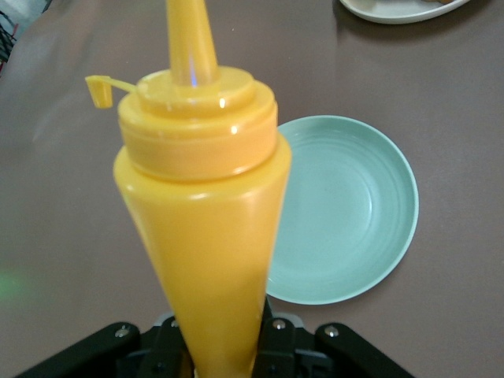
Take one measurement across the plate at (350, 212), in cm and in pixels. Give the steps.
True span ~ 18.1 cm
Edges: (338, 300), (352, 120)
Apparent span = sqrt((352 - 338)**2 + (300 - 120)**2) = 181 px
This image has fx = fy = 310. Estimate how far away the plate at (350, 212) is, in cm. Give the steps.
Depth = focal length * true span / apparent span = 310 * 18.1 / 181 = 31.0 cm
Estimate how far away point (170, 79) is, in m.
0.07
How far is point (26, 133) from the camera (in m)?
0.61
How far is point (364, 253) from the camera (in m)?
0.29
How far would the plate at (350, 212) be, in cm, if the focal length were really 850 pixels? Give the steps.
Depth = focal length * true span / apparent span = 850 * 18.1 / 181 = 85.0 cm
